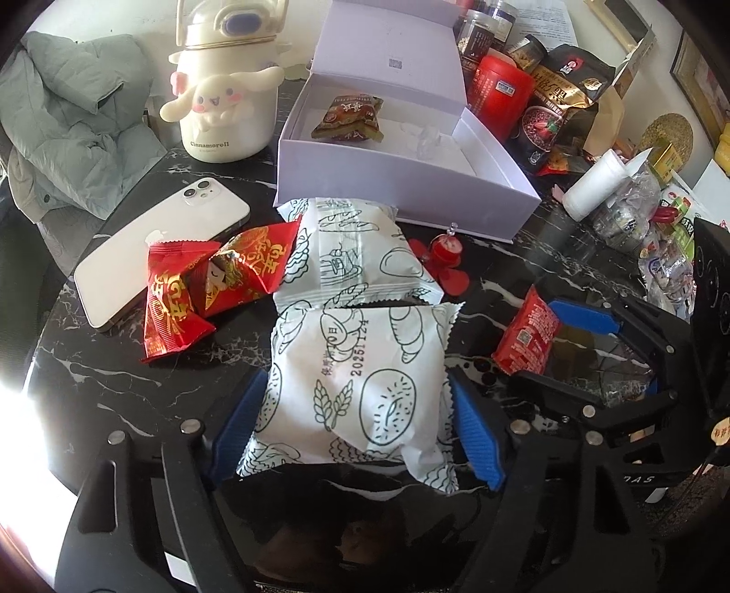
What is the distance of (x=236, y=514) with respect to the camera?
0.097 metres

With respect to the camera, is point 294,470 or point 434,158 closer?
point 294,470

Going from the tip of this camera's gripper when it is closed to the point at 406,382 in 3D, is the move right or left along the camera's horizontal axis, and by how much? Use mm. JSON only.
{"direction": "right", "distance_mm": 18}

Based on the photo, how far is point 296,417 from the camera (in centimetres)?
9.1

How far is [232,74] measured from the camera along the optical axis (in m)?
0.144

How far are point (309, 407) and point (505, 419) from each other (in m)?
0.067

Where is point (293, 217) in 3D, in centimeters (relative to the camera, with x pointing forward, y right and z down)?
(17.5, -4.1, -4.8)

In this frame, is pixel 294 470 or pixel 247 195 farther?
pixel 247 195

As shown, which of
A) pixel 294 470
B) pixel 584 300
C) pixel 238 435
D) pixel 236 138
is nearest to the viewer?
pixel 238 435

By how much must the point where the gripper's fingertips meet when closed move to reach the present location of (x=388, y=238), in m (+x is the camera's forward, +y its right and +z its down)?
(0.006, 0.016, -0.062)

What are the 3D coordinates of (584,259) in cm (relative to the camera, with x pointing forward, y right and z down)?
(28.4, 30.7, -4.5)

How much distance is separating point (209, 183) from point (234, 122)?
0.183ft

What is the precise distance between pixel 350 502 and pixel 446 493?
55 millimetres

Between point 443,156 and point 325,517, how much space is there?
0.373 meters

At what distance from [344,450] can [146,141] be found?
2.942 feet

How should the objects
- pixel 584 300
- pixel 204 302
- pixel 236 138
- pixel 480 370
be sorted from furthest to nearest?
pixel 584 300 → pixel 236 138 → pixel 480 370 → pixel 204 302

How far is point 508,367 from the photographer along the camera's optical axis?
0.450 ft

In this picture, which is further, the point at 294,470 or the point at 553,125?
the point at 553,125

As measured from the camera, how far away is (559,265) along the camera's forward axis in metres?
0.255

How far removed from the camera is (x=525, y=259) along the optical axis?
0.244m

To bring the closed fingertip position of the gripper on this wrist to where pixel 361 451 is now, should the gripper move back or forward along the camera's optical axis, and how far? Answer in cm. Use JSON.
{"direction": "back", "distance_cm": 4.1}

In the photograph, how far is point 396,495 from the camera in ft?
0.388

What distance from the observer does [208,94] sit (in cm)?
14.5

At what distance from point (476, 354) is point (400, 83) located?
349mm

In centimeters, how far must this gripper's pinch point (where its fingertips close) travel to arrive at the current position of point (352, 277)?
4.2

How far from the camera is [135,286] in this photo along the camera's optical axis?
0.140m

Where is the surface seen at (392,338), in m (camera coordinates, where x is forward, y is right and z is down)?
(0.103, 0.013, 0.017)
